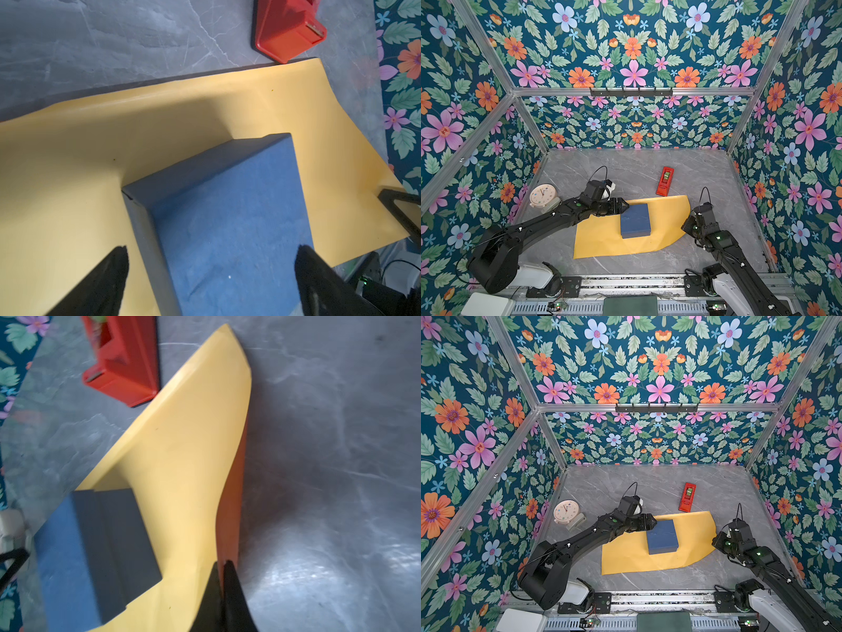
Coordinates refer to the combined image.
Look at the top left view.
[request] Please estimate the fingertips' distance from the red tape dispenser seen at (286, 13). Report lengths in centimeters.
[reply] Something like 23.4 cm.
